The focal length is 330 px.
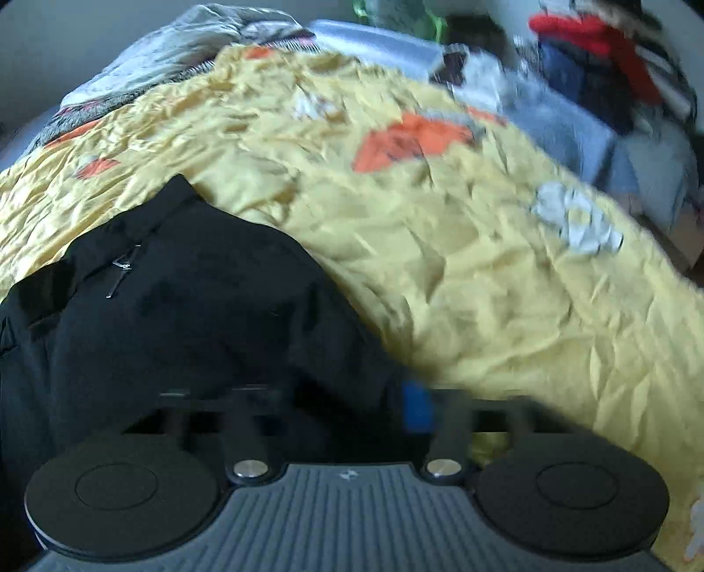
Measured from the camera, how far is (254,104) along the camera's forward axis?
1.216 ft

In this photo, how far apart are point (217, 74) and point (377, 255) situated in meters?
0.55

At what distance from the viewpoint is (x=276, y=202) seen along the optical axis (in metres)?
0.24

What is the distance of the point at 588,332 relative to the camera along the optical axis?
0.17m

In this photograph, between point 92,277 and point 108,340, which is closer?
point 108,340

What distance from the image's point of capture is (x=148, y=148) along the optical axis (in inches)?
12.38

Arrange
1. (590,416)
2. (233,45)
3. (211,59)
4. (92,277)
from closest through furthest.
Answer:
(590,416) → (92,277) → (233,45) → (211,59)

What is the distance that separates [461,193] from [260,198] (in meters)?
0.17

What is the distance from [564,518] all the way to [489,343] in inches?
5.47

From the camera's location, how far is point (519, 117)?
502 mm

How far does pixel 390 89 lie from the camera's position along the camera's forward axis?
0.41m

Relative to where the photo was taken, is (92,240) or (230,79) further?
(230,79)

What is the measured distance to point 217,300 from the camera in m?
0.15

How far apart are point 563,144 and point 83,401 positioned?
0.74 m

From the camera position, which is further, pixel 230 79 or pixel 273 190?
pixel 230 79

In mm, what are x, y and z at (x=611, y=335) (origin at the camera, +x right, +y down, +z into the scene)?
(179, 27, 172)

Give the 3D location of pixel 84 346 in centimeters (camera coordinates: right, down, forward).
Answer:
(-16.0, 3.0, 14.7)

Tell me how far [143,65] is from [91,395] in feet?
3.34

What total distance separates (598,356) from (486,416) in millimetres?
154

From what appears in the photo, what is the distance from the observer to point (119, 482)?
4.2 centimetres

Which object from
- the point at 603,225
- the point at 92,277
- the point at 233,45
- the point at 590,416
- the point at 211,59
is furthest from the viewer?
the point at 211,59

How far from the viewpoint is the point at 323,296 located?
0.15 meters

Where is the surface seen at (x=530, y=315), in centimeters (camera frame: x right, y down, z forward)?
(11.2, 1.2, 18.3)
